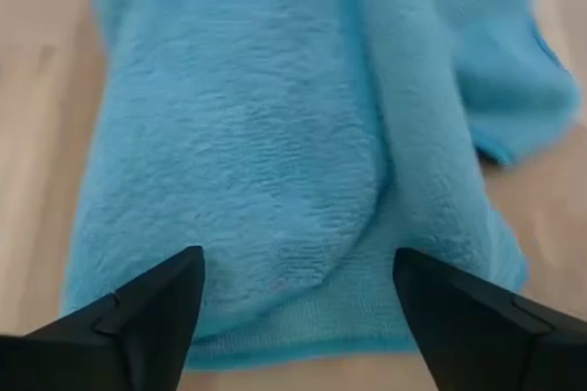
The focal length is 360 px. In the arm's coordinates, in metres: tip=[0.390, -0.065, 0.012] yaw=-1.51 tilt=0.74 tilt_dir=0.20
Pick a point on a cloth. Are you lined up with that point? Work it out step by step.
Cloth: at (280, 198)
Going straight down, the gripper lands at: (305, 267)
Offset right in the image ≈ -0.007 m
Offset up in the image ≈ 0.023 m
Image right, in the arm's axes = (cos(yaw), sin(yaw)) = (cos(-1.51), sin(-1.51)) = (0.061, -0.998)
Image up, in the arm's axes = (-sin(yaw), cos(yaw)) = (0.998, 0.061)
Move = offset right · image right + offset up · image up = -0.007 · (0.061, -0.998) + 0.023 · (0.998, 0.061) = (0.023, 0.008) m
New position = tip + move = (0.390, -0.065) + (0.023, 0.008) = (0.413, -0.057) m
Length of the move = √(0.023² + 0.008²) = 0.024 m
Lined up (within 0.02 m)? 0.024 ≥ 0.02, so no
